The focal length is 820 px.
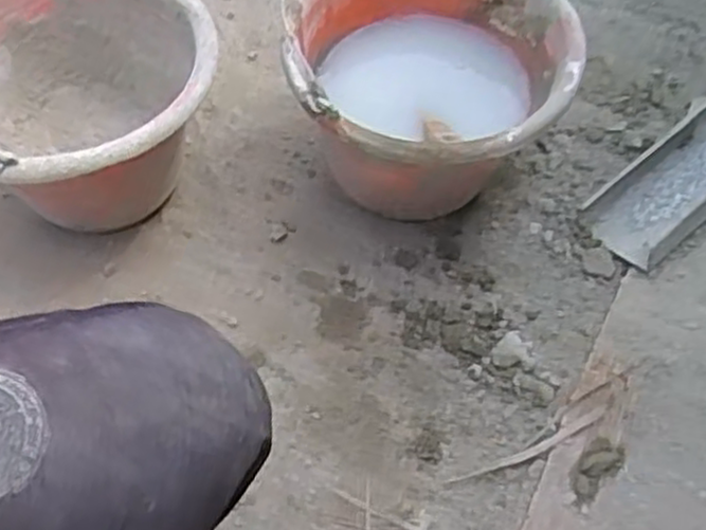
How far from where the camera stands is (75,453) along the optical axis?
0.369 meters

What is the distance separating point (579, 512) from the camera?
2.034 feet

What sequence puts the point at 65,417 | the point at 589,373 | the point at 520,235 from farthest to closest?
the point at 520,235 → the point at 589,373 → the point at 65,417

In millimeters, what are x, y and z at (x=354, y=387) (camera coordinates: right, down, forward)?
(0, 102, 682)

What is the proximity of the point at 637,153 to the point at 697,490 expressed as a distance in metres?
0.329

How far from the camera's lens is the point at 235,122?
0.818m

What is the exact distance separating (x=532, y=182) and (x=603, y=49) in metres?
0.202

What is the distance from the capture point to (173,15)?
71.0 cm

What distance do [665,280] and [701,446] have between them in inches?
6.16

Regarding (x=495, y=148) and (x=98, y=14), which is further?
(x=98, y=14)

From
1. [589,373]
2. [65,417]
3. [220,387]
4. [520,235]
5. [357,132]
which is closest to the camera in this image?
[65,417]

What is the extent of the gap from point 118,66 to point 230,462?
0.487m

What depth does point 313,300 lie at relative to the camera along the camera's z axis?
71.9cm

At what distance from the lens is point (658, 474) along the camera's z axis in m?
0.624

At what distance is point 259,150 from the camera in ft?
2.629

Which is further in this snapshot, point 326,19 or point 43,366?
point 326,19

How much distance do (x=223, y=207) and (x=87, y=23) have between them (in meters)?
0.216

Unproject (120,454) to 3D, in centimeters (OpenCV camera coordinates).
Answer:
(-11.0, 8.9, 37.8)

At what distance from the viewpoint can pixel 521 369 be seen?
2.294 ft

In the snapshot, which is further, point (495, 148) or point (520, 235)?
point (520, 235)

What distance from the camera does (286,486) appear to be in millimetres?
637

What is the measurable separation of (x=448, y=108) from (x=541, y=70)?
10.3 centimetres

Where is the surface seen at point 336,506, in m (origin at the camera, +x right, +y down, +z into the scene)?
(-0.013, 0.186, 0.632)
